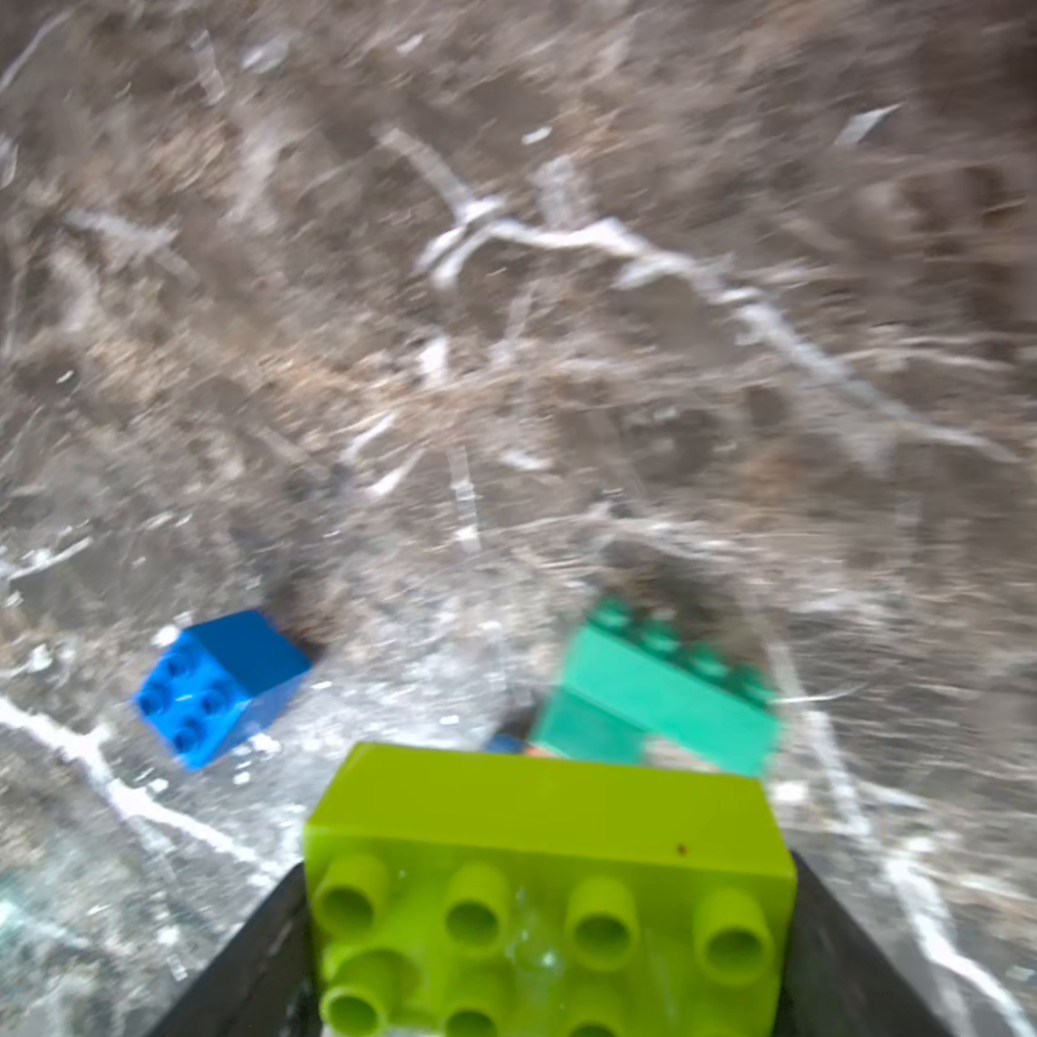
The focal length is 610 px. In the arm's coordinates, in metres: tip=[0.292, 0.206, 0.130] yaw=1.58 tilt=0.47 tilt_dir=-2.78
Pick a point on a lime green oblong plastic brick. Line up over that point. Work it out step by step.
Lime green oblong plastic brick: at (586, 893)
Going straight down, the gripper lands at: (548, 888)
Gap right in the picture ≈ 0.008 m
Gap up in the picture ≈ 0.010 m
Picture right, in the arm's axes = (cos(yaw), sin(yaw)) = (cos(1.58), sin(1.58)) = (-0.009, 1.000)
Picture up, in the arm's axes = (-sin(yaw), cos(yaw)) = (-1.000, -0.009)
Move = gap right × picture right + gap up × picture up = 0.008 × (-0.009, 1.000) + 0.010 × (-1.000, -0.009) = (-0.010, 0.008) m
Target = tip + move = (0.292, 0.206) + (-0.010, 0.008) = (0.282, 0.214) m
Length of the move = √((-0.010)² + 0.008²) = 0.013 m
Lined up before the move (within 0.02 m)? 0.013 < 0.02, so yes
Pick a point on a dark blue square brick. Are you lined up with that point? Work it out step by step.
Dark blue square brick: at (229, 673)
Going straight down, the gripper lands at: (548, 888)
Gap right in the picture ≈ -0.119 m
Gap up in the picture ≈ 0.007 m
Picture right, in the arm's axes = (cos(yaw), sin(yaw)) = (cos(1.58), sin(1.58)) = (-0.009, 1.000)
Picture up, in the arm's axes = (-sin(yaw), cos(yaw)) = (-1.000, -0.009)
Move = gap right × picture right + gap up × picture up = -0.119 × (-0.009, 1.000) + 0.007 × (-1.000, -0.009) = (-0.006, -0.119) m
Target = tip + move = (0.292, 0.206) + (-0.006, -0.119) = (0.286, 0.087) m
Length of the move = √((-0.006)² + (-0.119)²) = 0.119 m
Lined up (within 0.02 m)? 0.119 ≥ 0.02, so no
